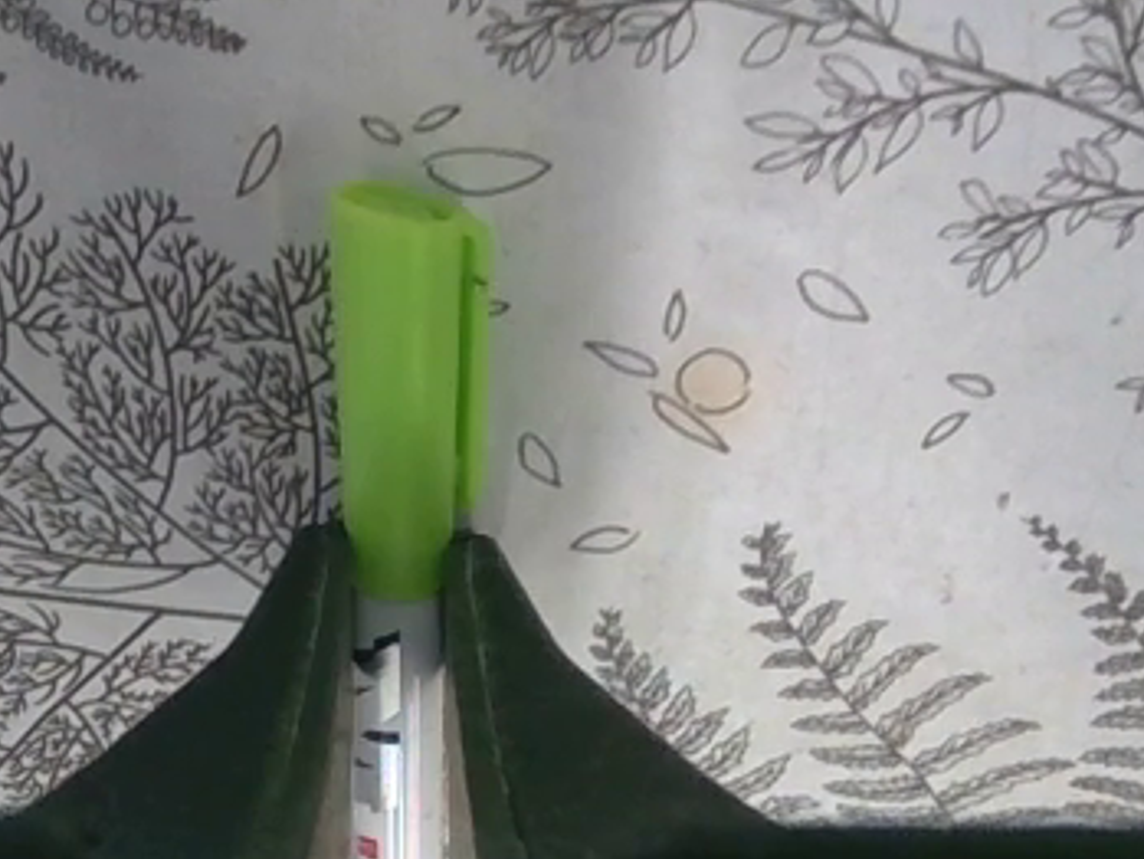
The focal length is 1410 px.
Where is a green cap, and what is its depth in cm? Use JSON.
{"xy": [408, 247], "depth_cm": 12.6}
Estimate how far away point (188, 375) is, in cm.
14.1
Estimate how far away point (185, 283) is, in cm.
13.6
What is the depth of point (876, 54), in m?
0.12
